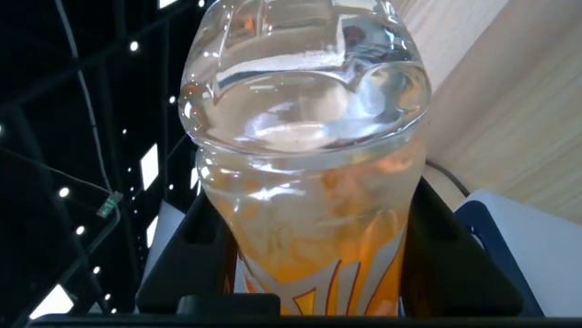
Relative to the camera, the surface at column 439, row 270 sits at a depth of 70 millimetres.
Seen from the camera, of the surface at column 88, row 88 and the surface at column 564, row 154 the further one is the surface at column 88, row 88.
The surface at column 88, row 88 and the surface at column 474, row 30 are 2971 millimetres apart.
Of the two, the surface at column 72, row 268 and the surface at column 474, row 30, the farther is the surface at column 72, row 268.
In camera coordinates, the surface at column 508, row 217 has a depth of 134 millimetres.
In camera coordinates, the surface at column 113, row 88 has a depth of 2760 millimetres.
Measured in 3D, the distance from the surface at column 564, row 154 to the surface at column 439, row 270 is 191 millimetres.
